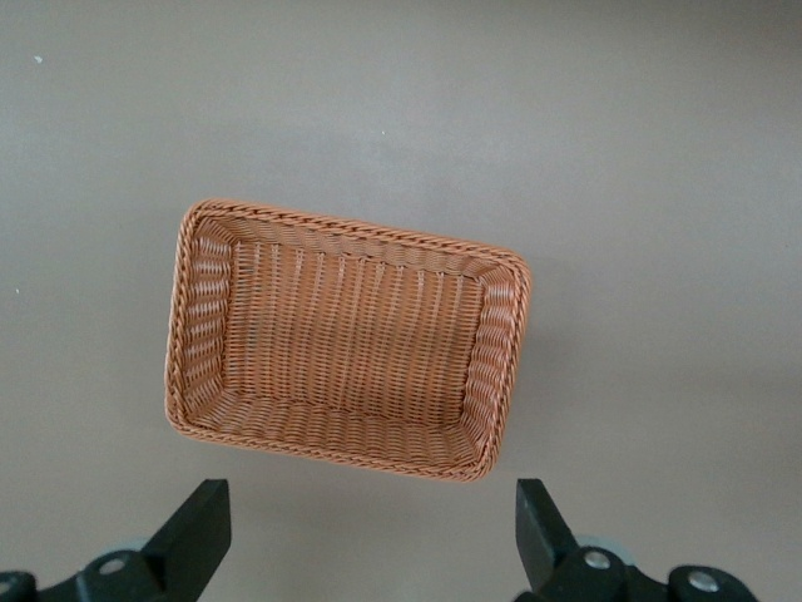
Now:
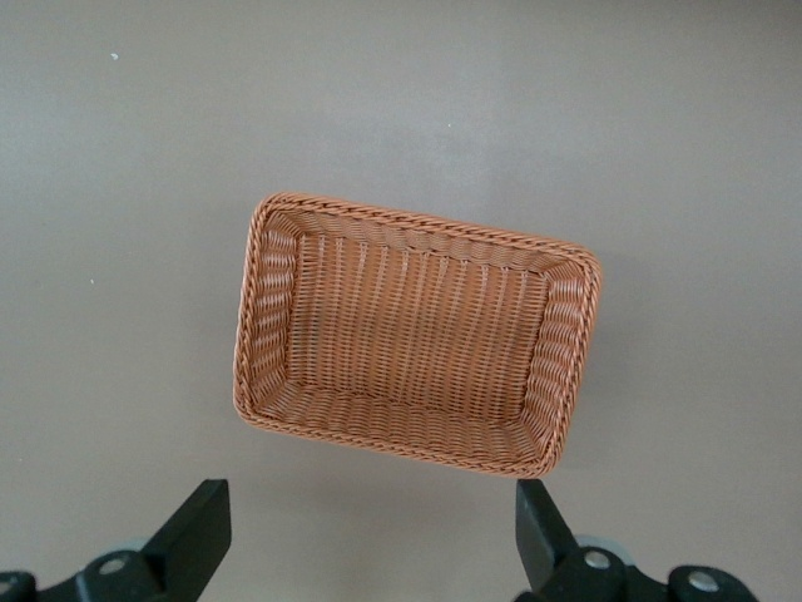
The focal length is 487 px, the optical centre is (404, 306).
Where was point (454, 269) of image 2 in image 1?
[390, 274]
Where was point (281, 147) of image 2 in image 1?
[214, 153]
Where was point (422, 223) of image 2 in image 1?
[354, 229]
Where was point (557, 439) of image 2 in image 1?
[492, 442]
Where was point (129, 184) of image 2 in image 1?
[56, 191]
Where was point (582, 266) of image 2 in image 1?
[512, 270]
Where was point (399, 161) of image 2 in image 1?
[333, 167]
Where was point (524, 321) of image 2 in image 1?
[461, 326]
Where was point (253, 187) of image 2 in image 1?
[187, 194]
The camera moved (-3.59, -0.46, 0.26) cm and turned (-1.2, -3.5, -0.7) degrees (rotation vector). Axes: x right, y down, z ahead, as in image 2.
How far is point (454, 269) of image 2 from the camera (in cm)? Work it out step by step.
Match in image 1: (390, 274)
Lens distortion: small
Without the rotation = (390, 274) rotated by (1.2, 3.5, 0.7) degrees = (420, 264)
Parallax in x = 420 - 454 = -34 px
Pixels from centre = 420 - 404 = 16 px
Depth = (focal length × move right - pixels from centre × move ahead) / parallax = (487 × (-3.59) - 16 × 0.26) / (-34) = (-1748.33 - 4.16) / (-34) = -1752.49 / (-34) = 51.5 cm
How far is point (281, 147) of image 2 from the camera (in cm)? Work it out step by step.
Match in image 1: (214, 153)
Lens distortion: small
Without the rotation = (214, 153) rotated by (1.2, 3.5, 0.7) degrees = (248, 143)
Parallax in x = 248 - 281 = -33 px
Pixels from centre = 248 - 404 = -156 px
Depth = (focal length × move right - pixels from centre × move ahead) / parallax = (487 × (-3.59) - (-156) × 0.26) / (-33) = (-1748.33 - (-40.56)) / (-33) = -1707.77 / (-33) = 51.8 cm
